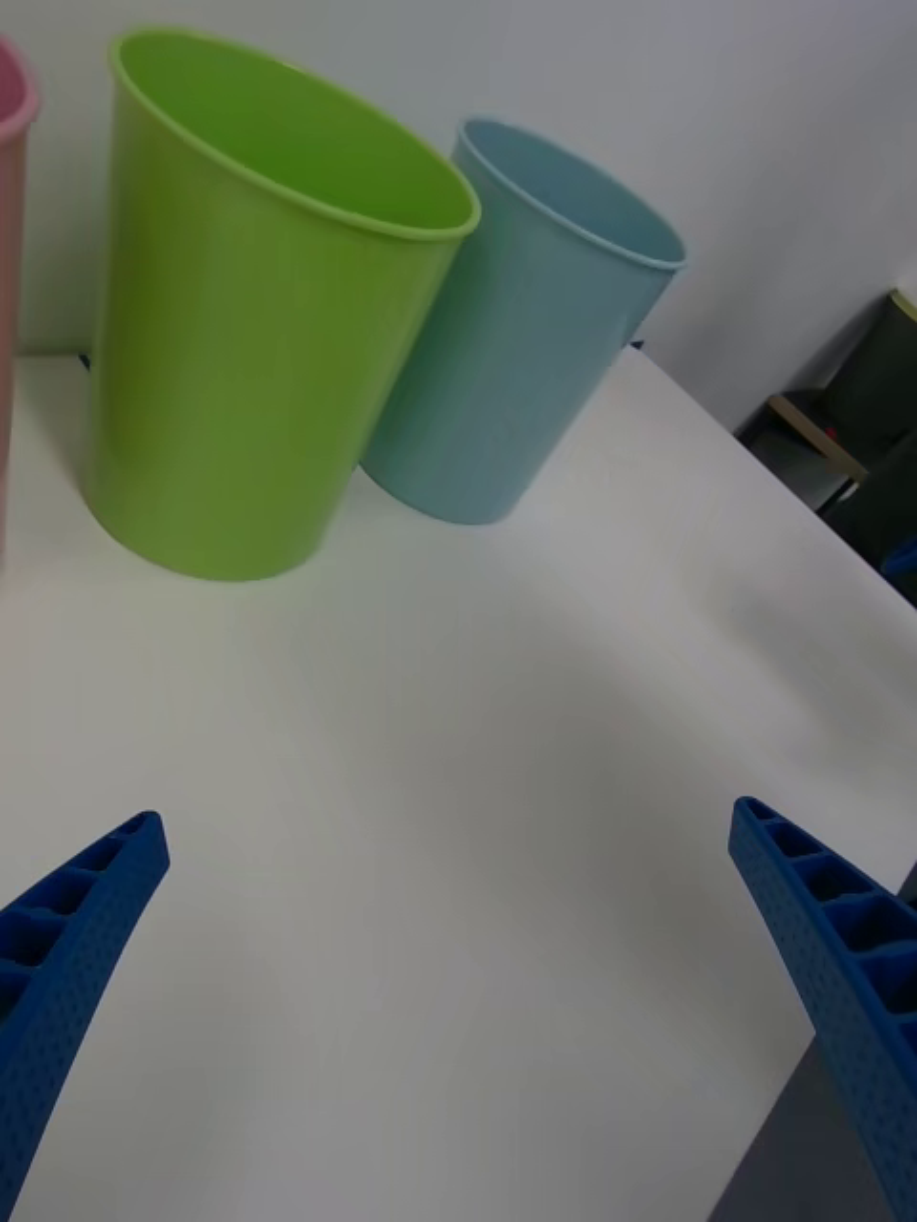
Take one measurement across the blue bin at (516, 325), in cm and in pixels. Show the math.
Physical size: about 26.4 cm
Opposite edges: (476, 524), (583, 160)
Apparent size = sqrt((583 - 476)^2 + (524 - 160)^2) = 379 px
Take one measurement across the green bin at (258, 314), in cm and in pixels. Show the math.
Physical size: about 26.3 cm
Opposite edges: (101, 524), (322, 80)
Apparent size = sqrt((322 - 101)^2 + (524 - 80)^2) = 496 px
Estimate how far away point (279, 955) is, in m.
0.321
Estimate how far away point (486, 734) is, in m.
0.450
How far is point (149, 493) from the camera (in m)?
0.394
